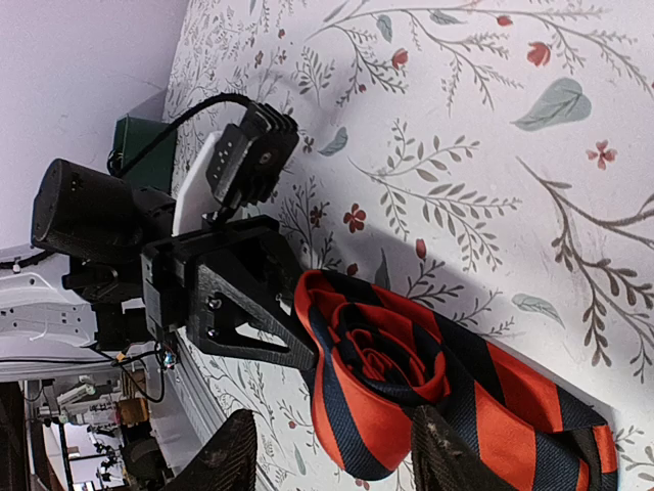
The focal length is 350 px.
Operator: Guess how far the spot at <121, 330> is from the lens.
Robot: 49.9 cm
Operator: Camera-to-spot at <347, 295> range?
Robot: 17.8 cm
Operator: Are the camera and the spot at <471, 412> more than 30 cm apart?
Robot: No
Operator: How far away does the spot at <216, 205> sit from the point where this was shot?
Robot: 19.9 cm
Operator: When you look at this photo, can you tell me which of the two, the spot at <213, 339> or the spot at <477, 101>, is positioned farther away from the camera that took it?
Robot: The spot at <213, 339>
Operator: Depth reading at the spot at <510, 439>?
Robot: 10.7 cm
